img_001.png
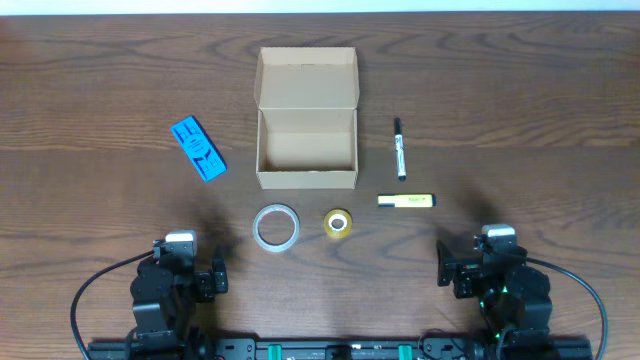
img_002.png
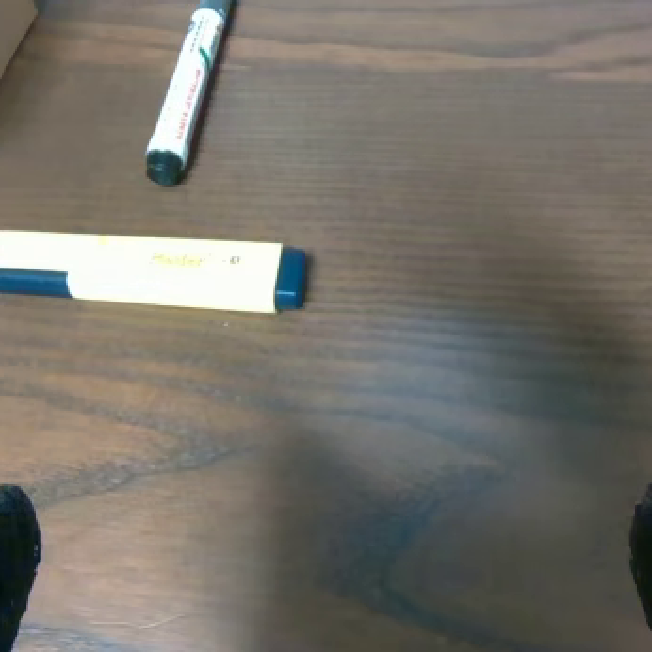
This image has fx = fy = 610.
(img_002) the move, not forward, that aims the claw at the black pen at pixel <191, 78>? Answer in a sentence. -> It needs 62 mm to the left and 53 mm up.
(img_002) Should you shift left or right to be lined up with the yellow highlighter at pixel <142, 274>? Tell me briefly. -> Left, judging by the image.
